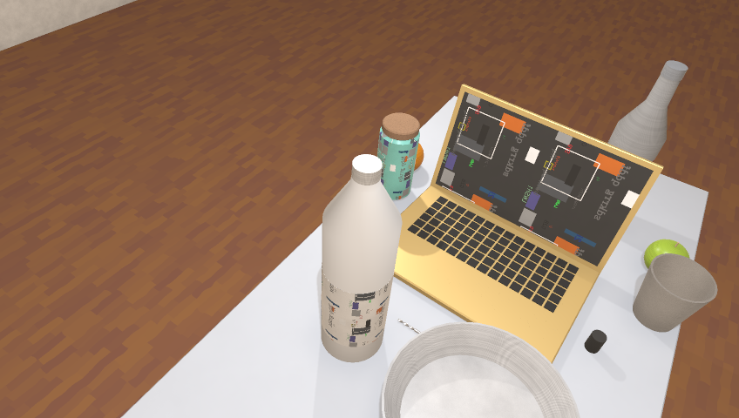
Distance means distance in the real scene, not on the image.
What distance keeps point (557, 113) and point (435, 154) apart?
1.66 metres

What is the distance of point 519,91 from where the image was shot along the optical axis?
2.58 m

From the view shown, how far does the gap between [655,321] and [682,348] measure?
994 mm

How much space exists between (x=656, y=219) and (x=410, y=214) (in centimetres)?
46.4

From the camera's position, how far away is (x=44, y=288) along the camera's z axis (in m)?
1.53

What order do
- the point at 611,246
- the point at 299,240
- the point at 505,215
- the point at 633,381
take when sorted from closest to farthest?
the point at 633,381 → the point at 611,246 → the point at 505,215 → the point at 299,240

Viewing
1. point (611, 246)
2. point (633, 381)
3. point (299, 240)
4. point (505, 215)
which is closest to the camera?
point (633, 381)

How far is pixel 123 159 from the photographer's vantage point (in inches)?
78.14

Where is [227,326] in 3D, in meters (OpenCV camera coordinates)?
(-0.201, 0.165, 0.716)

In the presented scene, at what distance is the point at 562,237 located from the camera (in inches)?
32.90

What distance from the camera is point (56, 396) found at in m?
1.30

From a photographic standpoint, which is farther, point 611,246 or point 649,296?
point 611,246

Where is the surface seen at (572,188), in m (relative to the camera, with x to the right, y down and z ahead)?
(0.319, -0.032, 0.796)

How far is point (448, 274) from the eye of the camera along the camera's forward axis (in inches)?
31.35

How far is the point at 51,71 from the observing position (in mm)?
2401

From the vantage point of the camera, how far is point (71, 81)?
2.35m

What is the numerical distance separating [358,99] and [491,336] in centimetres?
187.4

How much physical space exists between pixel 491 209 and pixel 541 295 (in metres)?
0.18

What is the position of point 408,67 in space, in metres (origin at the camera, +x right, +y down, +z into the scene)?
(0.205, -0.748, 2.683)

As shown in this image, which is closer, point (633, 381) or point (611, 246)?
point (633, 381)

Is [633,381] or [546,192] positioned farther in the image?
[546,192]

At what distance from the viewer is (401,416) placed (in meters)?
0.64

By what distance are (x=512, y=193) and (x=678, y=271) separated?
0.27 meters
